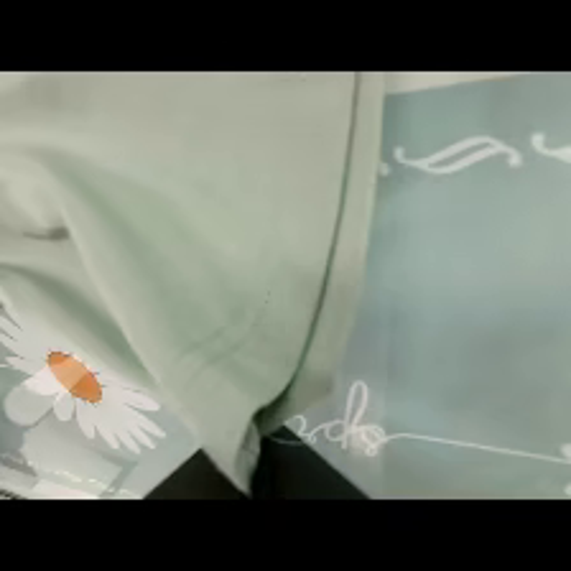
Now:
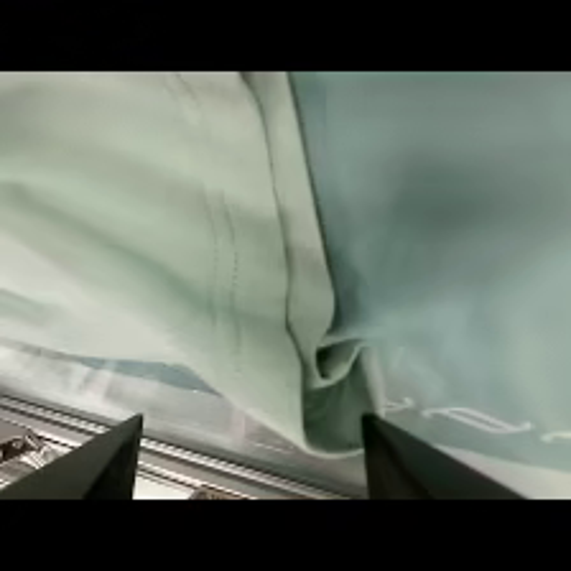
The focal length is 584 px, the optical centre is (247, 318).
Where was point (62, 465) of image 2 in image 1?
on the gripper
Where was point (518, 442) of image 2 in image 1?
out of view
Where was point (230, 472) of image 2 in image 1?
out of view
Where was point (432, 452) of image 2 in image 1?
on the gripper
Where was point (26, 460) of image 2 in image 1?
out of view
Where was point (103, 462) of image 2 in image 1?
on the gripper
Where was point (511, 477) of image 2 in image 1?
out of view
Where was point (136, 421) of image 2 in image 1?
on the gripper
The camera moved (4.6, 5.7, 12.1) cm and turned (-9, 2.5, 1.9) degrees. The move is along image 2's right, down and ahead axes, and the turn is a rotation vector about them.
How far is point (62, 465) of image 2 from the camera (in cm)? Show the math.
Same point in image 1: it moves with the camera, so can't triangulate
Depth by eye ~ 15.0 cm
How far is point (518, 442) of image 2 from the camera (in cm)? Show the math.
Same point in image 1: out of view, so can't triangulate
Depth by eye ~ 18.9 cm
